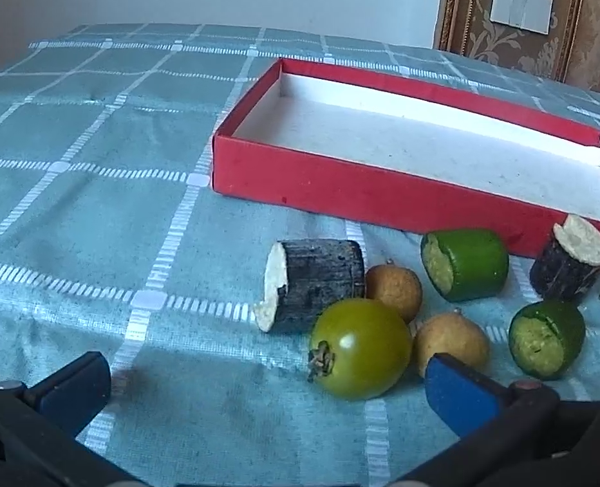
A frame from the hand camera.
So how far away from us is the surface at column 422, row 215 in this picture, in centimetres?
=> 24.0 centimeters
Looking at this photo, what's the depth of the surface at column 490, row 461, in centimetres?
=> 6.9 centimeters
Measure the straight-line distance from the surface at column 422, row 215 to the surface at column 368, row 168. (in centimetres)
=> 3.8 centimeters
If I'm looking through this camera, how far away is the surface at column 512, row 36, in centimetres?
=> 91.3 centimeters
So how far is the surface at column 512, row 36 from the surface at column 466, row 456, in centimetres?
=> 107.1 centimeters
